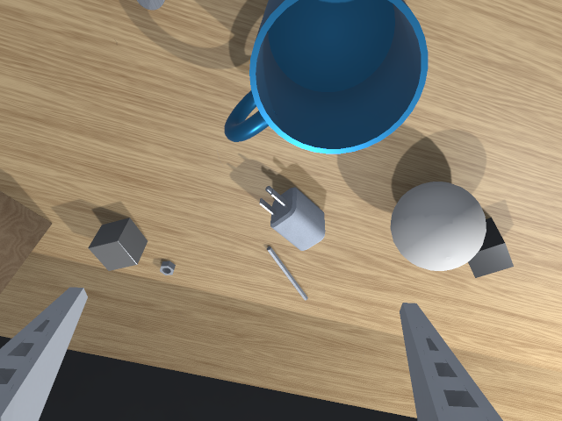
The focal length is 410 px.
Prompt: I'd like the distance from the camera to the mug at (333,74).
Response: approximately 264 millimeters

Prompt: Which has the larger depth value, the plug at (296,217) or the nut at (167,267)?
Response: the nut

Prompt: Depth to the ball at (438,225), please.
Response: approximately 272 millimeters

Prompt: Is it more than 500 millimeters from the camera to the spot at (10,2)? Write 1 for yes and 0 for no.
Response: 0

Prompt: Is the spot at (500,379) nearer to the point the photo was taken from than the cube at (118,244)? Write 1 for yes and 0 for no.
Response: 0

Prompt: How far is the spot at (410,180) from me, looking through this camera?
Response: approximately 319 millimeters

